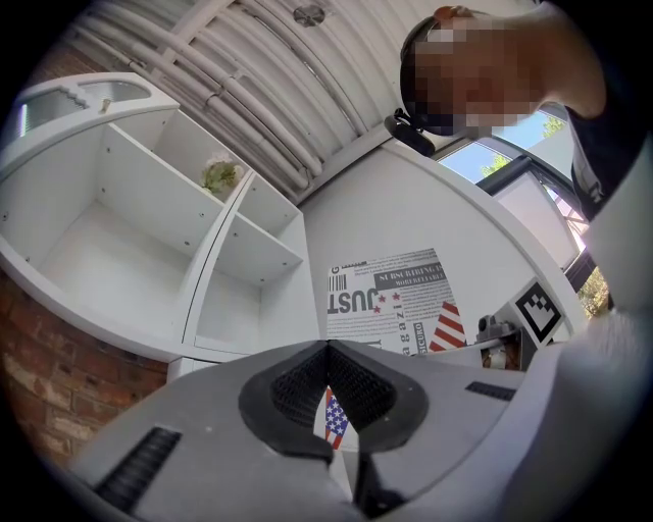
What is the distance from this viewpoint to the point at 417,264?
0.21 meters

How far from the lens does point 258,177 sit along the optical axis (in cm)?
55.8

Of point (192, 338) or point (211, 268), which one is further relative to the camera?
point (211, 268)

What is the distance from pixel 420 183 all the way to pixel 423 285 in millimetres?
926

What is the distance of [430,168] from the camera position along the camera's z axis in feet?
2.60

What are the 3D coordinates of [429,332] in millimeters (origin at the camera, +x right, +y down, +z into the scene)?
(119, 86, 152)

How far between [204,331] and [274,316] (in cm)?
21.9

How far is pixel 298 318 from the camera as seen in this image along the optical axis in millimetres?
419

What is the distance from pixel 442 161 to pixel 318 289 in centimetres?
169.7

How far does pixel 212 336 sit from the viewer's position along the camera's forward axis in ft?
1.14

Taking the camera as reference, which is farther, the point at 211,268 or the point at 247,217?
the point at 247,217

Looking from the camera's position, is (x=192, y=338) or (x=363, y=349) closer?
(x=363, y=349)

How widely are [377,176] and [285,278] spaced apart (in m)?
1.05

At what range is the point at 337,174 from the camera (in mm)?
1492

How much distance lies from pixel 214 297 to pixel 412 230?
87.9 cm

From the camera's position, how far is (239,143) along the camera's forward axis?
90.2cm

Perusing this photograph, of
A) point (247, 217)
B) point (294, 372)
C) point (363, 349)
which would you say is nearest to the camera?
point (294, 372)

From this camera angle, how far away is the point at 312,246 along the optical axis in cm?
113.5

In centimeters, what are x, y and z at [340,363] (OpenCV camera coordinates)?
(0.8, 6.7, 8.8)

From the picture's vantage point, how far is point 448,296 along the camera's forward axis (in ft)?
0.55

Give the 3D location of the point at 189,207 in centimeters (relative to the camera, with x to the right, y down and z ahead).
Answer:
(-34.0, -13.0, 29.4)

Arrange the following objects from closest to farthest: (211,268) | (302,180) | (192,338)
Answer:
(192,338) < (211,268) < (302,180)

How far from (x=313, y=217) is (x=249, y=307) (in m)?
1.00
